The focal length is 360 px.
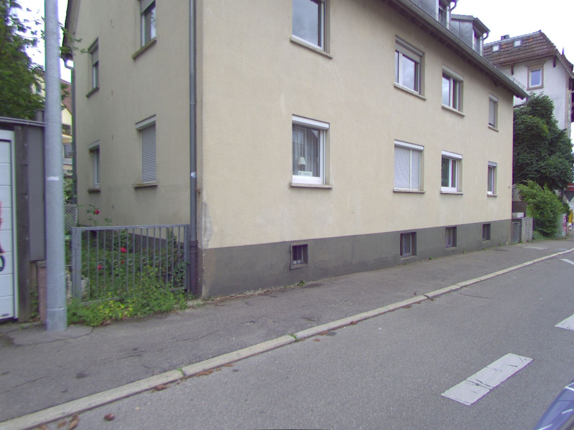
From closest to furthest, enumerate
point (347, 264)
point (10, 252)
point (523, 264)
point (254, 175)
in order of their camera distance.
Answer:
1. point (10, 252)
2. point (254, 175)
3. point (347, 264)
4. point (523, 264)

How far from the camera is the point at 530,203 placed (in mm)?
25348

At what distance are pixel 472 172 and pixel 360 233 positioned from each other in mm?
7409

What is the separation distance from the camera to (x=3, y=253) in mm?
4373

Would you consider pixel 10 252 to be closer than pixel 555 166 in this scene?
Yes

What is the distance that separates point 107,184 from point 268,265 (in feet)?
18.7

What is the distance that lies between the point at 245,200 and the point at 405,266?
550cm

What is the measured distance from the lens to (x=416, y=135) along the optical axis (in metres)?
10.7

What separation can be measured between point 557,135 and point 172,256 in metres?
27.2

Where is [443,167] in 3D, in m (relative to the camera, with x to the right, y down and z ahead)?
(5.31, -1.55, 12.01)

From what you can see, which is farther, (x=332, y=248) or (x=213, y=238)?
(x=332, y=248)

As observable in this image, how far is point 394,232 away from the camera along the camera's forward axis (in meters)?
9.99

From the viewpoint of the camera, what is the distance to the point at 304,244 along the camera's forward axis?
775 cm

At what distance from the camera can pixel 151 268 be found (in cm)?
565

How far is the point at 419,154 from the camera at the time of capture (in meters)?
11.1

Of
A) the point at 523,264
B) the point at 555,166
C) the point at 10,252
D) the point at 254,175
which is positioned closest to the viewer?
the point at 10,252

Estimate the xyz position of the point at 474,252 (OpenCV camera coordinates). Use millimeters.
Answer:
(6979, 1350, 13214)

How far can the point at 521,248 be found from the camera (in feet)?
49.2

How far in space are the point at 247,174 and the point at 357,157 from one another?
3.36 metres

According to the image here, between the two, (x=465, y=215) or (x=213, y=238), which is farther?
(x=465, y=215)

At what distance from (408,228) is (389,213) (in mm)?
1199

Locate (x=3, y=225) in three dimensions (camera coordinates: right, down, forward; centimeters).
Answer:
(-347, 12, 439)

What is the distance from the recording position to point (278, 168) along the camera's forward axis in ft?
23.1
